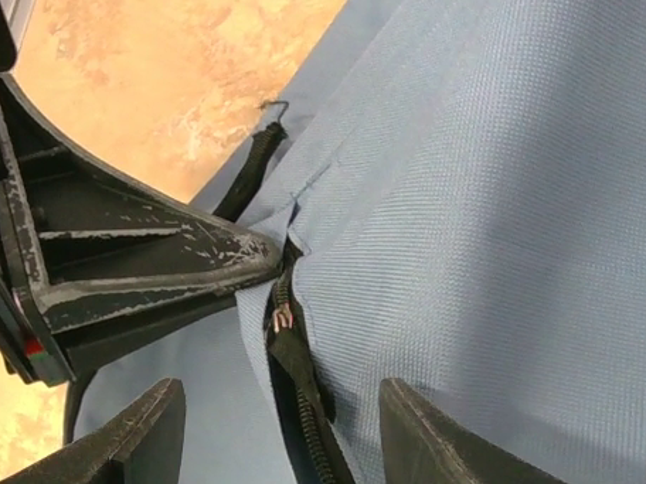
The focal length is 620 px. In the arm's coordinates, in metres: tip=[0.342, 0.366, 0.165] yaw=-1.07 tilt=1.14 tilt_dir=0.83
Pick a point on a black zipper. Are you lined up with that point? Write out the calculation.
Black zipper: at (291, 355)
Going straight down, the gripper lands at: (336, 393)
Offset right in the picture ≈ -0.013 m
Offset up in the picture ≈ 0.010 m
Picture right, in the arm's axes = (cos(yaw), sin(yaw)) = (cos(-1.07), sin(-1.07)) = (0.480, -0.877)
Picture up, in the arm's axes = (-sin(yaw), cos(yaw)) = (0.877, 0.480)
Move = offset right * picture right + offset up * picture up = -0.013 * (0.480, -0.877) + 0.010 * (0.877, 0.480) = (0.003, 0.016) m
Target = tip + move = (0.342, 0.366) + (0.003, 0.016) = (0.345, 0.382) m
Distance to move = sqrt(0.003^2 + 0.016^2) = 0.016 m
Lined up (within 0.02 m)? 0.016 < 0.02, so yes
